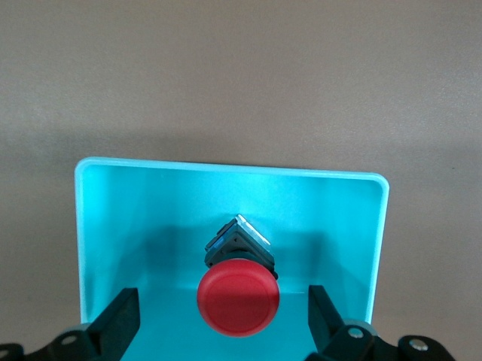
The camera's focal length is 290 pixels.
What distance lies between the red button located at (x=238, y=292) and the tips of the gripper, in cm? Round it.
4 cm
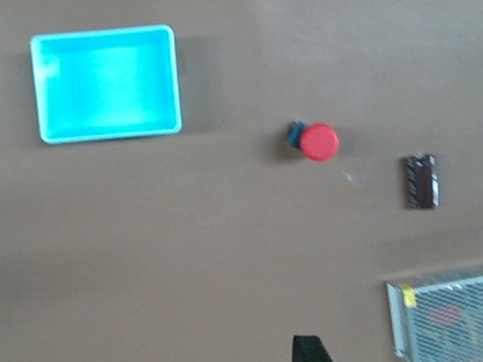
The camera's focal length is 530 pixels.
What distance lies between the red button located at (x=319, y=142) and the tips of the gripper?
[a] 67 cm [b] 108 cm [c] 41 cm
c
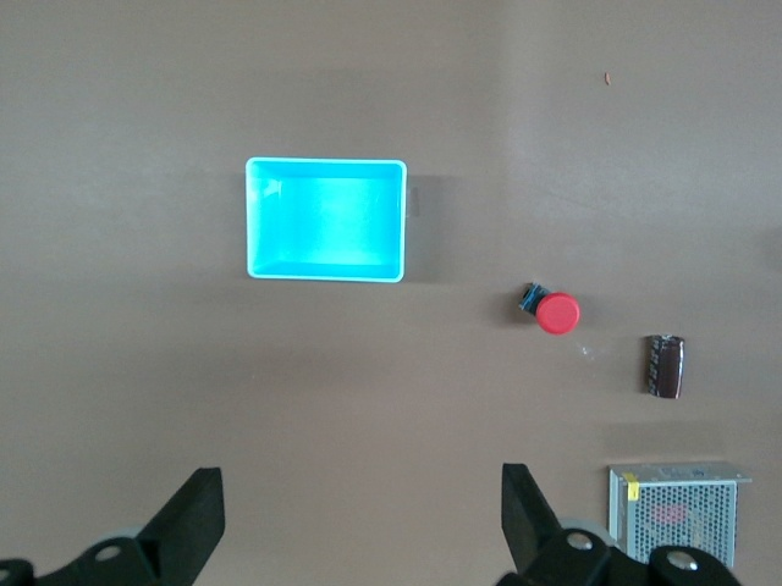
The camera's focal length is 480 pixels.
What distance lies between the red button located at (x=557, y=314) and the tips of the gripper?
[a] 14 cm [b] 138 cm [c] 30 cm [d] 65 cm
c
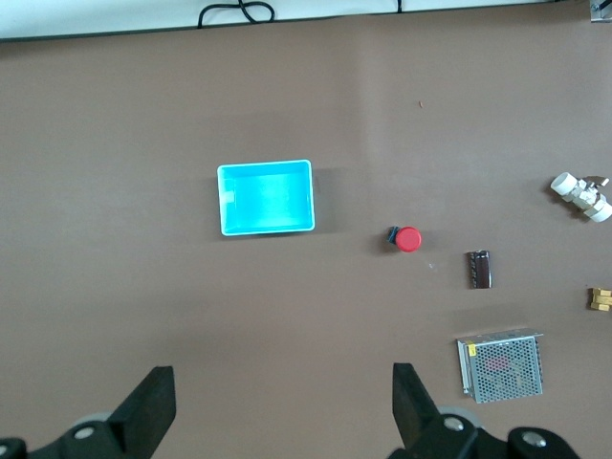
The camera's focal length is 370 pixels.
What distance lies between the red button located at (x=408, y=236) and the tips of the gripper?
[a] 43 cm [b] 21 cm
a
